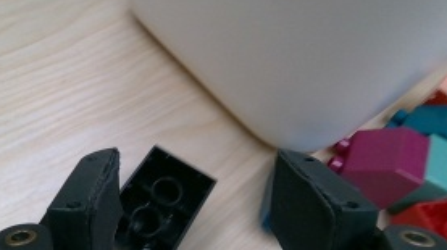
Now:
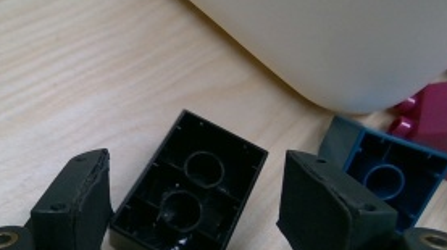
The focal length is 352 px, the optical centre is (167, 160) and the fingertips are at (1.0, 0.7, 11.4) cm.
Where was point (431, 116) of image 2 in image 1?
[356, 157]
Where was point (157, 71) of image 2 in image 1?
[141, 111]
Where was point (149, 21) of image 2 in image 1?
[138, 69]
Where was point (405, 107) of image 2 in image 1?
[340, 148]
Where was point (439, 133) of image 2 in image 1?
[359, 170]
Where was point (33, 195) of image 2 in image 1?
[37, 205]
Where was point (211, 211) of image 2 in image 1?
[172, 223]
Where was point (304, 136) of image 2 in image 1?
[256, 168]
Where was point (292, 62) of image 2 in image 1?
[246, 108]
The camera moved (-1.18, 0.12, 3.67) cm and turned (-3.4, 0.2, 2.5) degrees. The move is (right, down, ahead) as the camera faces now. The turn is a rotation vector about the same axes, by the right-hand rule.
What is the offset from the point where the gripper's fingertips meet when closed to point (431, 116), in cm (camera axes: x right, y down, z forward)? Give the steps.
In image 1: (356, 157)
Lens distortion: small
With the camera's turn undone = (356, 157) rotated by (3.4, -0.2, -2.5) degrees = (354, 128)
Disparity in x = 354 - 431 = -77 px
Pixels from centre = 354 - 167 = 187 px
Depth = (focal length · move right - pixels from centre · move ahead) / disparity = (352 · (-1.18) - 187 · 3.67) / (-77) = (-415.36 - 686.29) / (-77) = -1101.65 / (-77) = 14.3 cm
Right of the camera ≈ 10.9 cm
Down from the camera ≈ -1.8 cm
Offset = (right, down, depth) - fingertips = (10.9, -1.8, 14.3) - (1.0, 0.7, 11.4) = (9.9, -2.5, 2.9) cm
Between the fingers? no
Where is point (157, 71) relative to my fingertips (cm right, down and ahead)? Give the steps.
In image 1: (141, 111)
Lens distortion: small
With the camera's turn undone = (141, 111) rotated by (3.4, -0.2, -2.5) degrees = (137, 91)
Disparity in x = 137 - 157 = -20 px
Pixels from centre = 137 - 167 = -30 px
Depth = (focal length · move right - pixels from centre · move ahead) / disparity = (352 · (-1.18) - (-30) · 3.67) / (-20) = (-415.36 - (-110.1)) / (-20) = -305.26 / (-20) = 15.3 cm
Right of the camera = (x - centre x) · depth / focal length = (157 - 167) · 15.3 / 352 = -0.4 cm
Down from the camera = (y - centre y) · depth / focal length = (71 - 160) · 15.3 / 352 = -3.9 cm
Offset = (right, down, depth) - fingertips = (-0.4, -3.9, 15.3) - (1.0, 0.7, 11.4) = (-1.4, -4.6, 3.9) cm
Between the fingers? no
